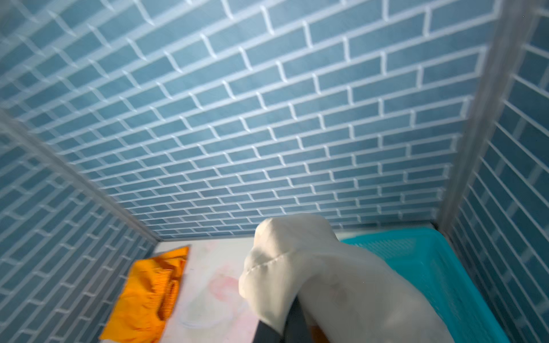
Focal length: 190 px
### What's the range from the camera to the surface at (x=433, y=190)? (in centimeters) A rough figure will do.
Around 53 cm.

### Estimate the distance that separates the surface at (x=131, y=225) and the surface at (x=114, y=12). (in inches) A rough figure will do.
The distance is about 31 in.

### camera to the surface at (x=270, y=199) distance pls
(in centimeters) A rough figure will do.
About 66 cm.

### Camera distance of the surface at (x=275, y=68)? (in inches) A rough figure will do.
The surface at (x=275, y=68) sits about 15 in away.

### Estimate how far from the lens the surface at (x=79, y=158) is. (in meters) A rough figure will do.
Approximately 0.65 m.

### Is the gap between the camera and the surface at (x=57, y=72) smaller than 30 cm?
nope

